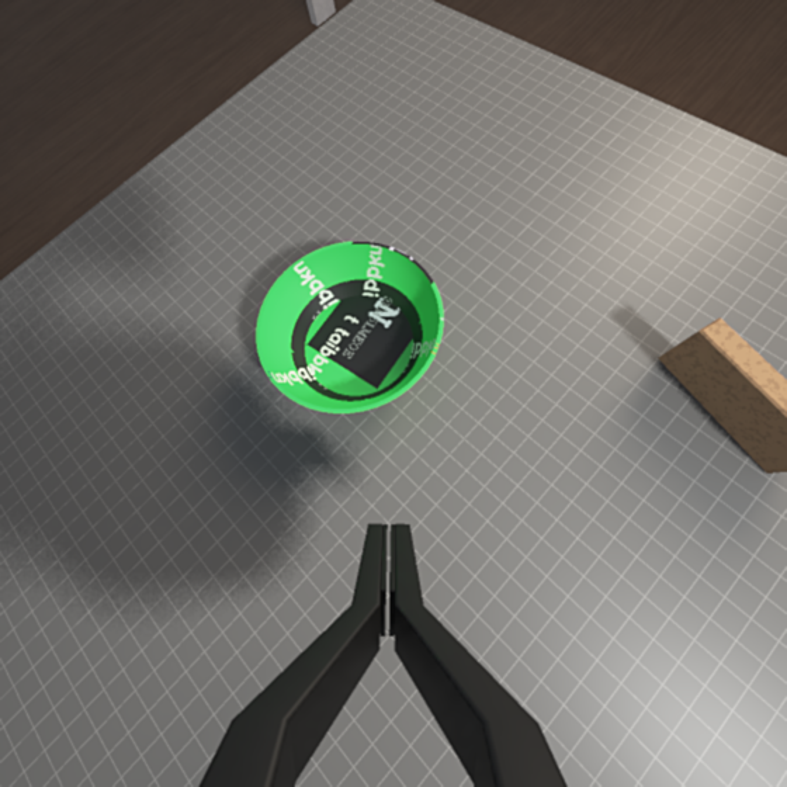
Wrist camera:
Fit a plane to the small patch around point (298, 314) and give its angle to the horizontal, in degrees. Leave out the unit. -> 57
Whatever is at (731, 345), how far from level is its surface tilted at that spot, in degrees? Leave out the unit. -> 1
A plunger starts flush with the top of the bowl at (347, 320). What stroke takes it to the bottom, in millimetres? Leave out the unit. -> 23
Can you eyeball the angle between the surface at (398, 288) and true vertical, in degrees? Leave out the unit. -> 33
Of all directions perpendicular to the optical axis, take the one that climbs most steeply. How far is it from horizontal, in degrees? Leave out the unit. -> 18
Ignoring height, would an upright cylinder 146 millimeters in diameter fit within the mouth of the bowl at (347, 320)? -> no
